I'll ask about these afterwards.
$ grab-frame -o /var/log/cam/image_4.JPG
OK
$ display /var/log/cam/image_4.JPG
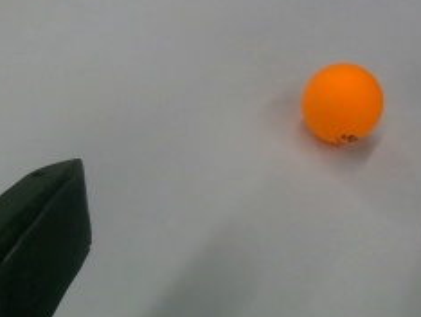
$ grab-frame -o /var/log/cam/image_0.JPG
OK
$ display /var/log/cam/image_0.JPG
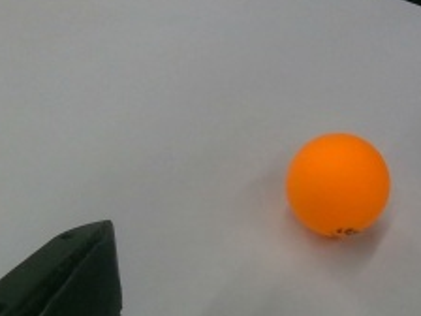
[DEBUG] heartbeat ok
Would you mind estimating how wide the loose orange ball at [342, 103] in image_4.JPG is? 1.5 inches
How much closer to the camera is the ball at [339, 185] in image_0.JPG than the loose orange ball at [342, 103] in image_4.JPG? 1.5 inches
